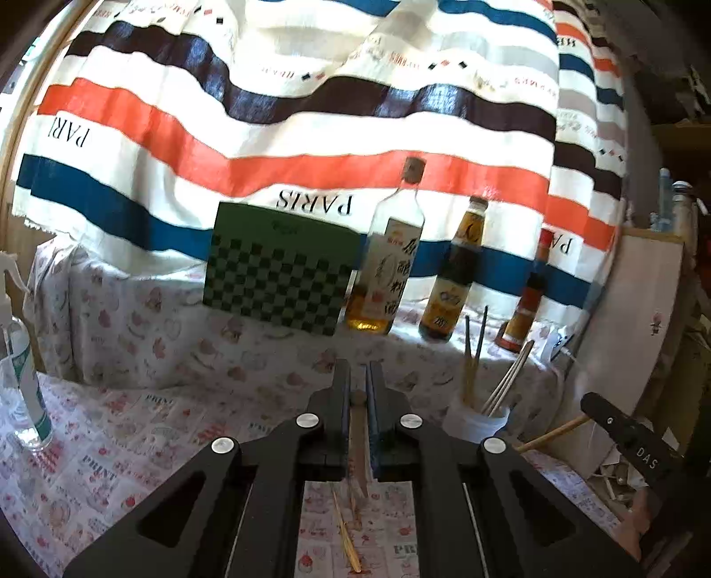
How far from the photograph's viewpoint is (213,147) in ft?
1.06

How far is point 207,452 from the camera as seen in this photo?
0.06 meters

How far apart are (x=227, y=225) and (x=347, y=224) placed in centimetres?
18.4

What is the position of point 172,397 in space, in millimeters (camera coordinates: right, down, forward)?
(-264, 146, 314)

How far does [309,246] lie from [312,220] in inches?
1.15

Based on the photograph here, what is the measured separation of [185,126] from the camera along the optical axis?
27.3 centimetres

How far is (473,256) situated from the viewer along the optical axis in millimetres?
401

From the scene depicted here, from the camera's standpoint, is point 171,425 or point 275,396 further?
point 275,396

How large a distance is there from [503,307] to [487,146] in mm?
268

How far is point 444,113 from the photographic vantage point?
335mm

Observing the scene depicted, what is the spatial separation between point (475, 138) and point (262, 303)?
41.0cm

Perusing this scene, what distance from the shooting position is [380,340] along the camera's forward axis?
1.235 ft

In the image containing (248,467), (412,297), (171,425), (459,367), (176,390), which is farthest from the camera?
(412,297)

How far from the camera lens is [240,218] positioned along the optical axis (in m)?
0.28

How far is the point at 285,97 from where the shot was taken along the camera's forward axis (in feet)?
1.11

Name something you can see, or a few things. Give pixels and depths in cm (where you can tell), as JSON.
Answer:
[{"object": "clear spray bottle", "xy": [22, 364]}, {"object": "loose yellowish stick", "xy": [344, 534]}, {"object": "printed tablecloth", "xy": [111, 449]}, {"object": "white plastic cup", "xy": [477, 425], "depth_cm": 31.2}, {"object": "chopstick", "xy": [357, 438]}, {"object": "dark sauce bottle", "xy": [455, 271], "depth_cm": 40.7}]

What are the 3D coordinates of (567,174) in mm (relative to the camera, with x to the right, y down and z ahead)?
(428, -245, 380)
